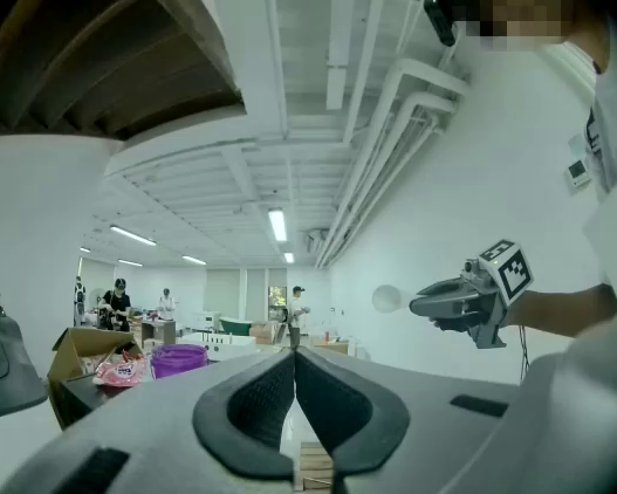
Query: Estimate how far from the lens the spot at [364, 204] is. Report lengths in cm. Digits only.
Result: 231.9
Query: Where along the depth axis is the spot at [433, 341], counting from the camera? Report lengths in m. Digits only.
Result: 1.179
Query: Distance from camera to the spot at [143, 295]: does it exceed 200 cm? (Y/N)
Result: Y
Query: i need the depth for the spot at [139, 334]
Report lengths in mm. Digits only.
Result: 3102
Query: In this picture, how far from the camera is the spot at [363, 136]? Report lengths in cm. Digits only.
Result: 155.0
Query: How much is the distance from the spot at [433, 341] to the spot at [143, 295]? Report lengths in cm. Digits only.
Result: 605.8
